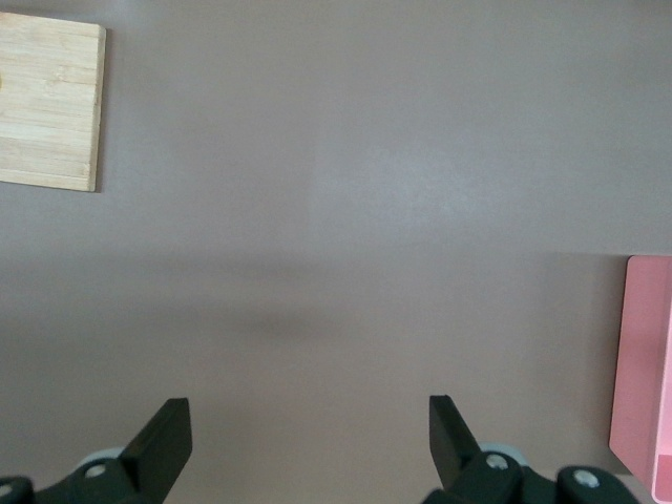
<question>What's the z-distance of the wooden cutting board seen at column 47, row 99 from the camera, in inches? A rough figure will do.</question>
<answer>23 inches</answer>
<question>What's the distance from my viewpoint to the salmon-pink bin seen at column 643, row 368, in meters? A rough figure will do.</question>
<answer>0.54 meters</answer>
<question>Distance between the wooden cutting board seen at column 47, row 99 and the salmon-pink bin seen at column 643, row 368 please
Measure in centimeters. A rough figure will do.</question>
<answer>93 centimeters</answer>
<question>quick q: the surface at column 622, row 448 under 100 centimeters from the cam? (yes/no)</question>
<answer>Yes</answer>
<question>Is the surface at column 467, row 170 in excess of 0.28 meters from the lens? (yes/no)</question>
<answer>Yes</answer>
